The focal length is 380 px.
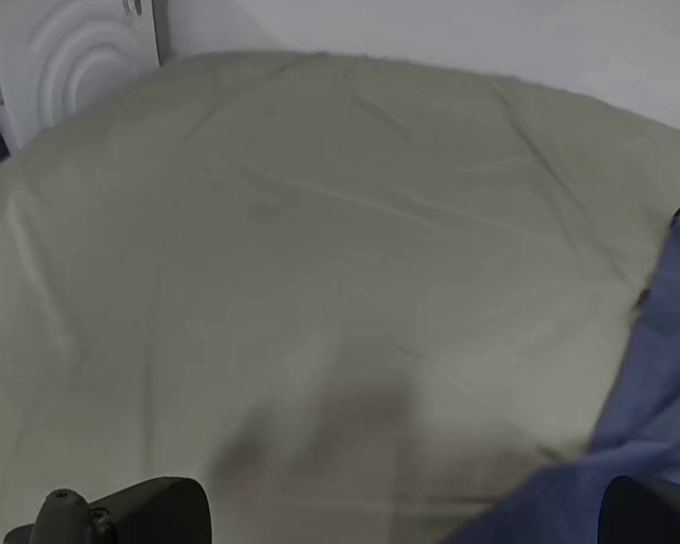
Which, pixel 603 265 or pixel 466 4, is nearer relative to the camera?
pixel 603 265

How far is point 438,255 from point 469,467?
0.517 feet

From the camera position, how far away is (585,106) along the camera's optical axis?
0.798 metres

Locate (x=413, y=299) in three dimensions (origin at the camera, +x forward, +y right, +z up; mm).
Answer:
(236, 46, -17)

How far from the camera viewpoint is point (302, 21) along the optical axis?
936 millimetres

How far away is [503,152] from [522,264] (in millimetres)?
237

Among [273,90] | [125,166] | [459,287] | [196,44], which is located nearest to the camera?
[459,287]

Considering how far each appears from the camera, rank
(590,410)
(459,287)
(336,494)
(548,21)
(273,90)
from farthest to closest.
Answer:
(548,21) → (273,90) → (459,287) → (590,410) → (336,494)

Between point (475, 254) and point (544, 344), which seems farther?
point (475, 254)

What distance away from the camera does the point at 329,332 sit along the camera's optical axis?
21.5 centimetres

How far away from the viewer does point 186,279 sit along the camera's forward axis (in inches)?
9.80

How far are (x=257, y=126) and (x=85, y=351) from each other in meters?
0.352

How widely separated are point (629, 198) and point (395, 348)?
1.310 ft

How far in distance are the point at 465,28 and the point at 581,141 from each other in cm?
51.6

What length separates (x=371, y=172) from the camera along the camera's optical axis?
36.6 centimetres

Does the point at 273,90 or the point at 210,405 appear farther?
the point at 273,90

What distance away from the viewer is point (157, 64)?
0.984 metres

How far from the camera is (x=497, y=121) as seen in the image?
1.810ft

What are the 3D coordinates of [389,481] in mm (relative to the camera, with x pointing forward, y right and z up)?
(150, 19, -93)

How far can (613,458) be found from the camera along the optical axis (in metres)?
0.145

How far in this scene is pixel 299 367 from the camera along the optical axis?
197 mm

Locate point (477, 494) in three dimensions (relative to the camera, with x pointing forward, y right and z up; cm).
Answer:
(14.2, 5.9, -10.1)

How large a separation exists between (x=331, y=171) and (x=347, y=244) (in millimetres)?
119
